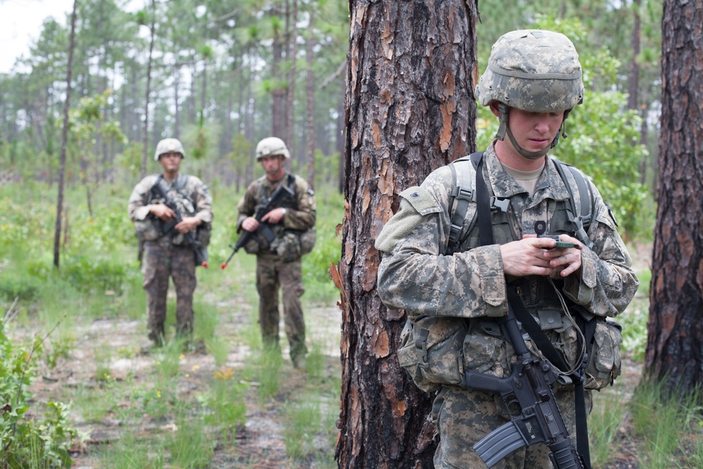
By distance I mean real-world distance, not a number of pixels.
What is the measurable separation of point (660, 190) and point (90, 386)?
450 cm

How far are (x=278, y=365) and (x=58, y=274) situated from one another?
15.4 feet

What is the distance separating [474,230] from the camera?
1976 millimetres

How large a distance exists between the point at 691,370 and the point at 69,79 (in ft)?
26.6

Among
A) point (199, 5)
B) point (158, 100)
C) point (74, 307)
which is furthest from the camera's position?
point (158, 100)

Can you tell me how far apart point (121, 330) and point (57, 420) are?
3.68 metres

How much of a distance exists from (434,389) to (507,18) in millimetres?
17269

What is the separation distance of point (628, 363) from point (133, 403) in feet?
14.3

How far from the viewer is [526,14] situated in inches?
738

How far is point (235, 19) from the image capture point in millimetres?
19469

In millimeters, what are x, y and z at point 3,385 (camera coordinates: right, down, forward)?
(-1677, 729, 2816)

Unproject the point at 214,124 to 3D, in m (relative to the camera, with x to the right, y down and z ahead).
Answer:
(-2.88, -2.31, 12.28)

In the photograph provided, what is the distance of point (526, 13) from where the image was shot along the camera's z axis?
1848 cm

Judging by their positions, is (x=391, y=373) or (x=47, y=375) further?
(x=47, y=375)

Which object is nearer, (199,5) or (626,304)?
(626,304)

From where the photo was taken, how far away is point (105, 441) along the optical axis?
11.4 ft

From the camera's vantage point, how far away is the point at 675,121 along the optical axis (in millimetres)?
3924

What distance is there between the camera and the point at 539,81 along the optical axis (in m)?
1.88

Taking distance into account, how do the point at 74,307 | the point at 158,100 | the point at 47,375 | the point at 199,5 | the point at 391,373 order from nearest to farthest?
the point at 391,373 → the point at 47,375 → the point at 74,307 → the point at 199,5 → the point at 158,100

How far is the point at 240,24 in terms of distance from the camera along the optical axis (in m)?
19.6

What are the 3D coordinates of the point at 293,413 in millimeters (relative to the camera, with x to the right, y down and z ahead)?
(-382, 1177, 3848)

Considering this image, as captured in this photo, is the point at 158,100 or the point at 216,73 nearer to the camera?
the point at 216,73

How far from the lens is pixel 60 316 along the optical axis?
6.14 metres
